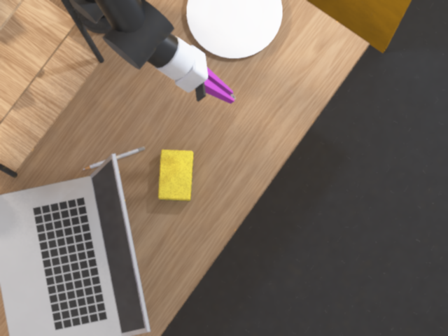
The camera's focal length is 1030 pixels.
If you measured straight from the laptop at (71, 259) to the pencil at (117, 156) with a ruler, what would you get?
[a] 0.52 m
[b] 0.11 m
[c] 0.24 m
c
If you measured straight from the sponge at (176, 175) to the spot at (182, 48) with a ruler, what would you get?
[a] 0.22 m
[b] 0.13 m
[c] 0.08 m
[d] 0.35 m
d
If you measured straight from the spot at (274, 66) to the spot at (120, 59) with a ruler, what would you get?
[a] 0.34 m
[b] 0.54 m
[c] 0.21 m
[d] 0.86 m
a
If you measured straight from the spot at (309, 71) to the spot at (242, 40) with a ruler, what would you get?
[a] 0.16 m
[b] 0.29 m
a
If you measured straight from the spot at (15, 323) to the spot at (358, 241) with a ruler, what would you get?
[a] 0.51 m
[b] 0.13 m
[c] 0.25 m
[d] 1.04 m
d
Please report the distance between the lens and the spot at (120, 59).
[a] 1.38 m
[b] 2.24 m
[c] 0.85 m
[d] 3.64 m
b
